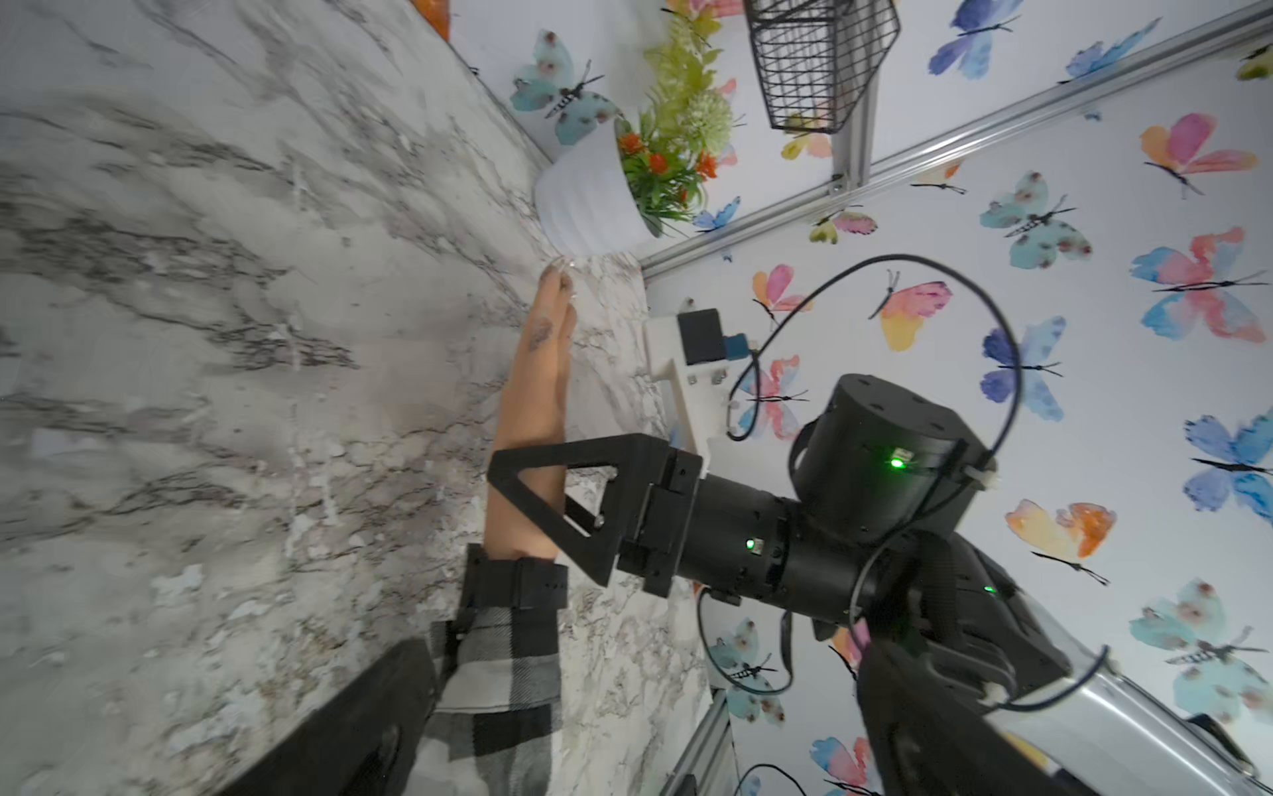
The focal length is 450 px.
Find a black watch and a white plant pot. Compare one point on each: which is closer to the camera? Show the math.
Black watch: pixel (524, 582), depth ≈ 20.5 cm
White plant pot: pixel (590, 219), depth ≈ 51.6 cm
Compare the depths: 20.5 < 51.6
Answer: black watch
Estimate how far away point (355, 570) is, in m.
0.245
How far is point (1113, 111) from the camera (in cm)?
65.0
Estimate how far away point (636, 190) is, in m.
0.522
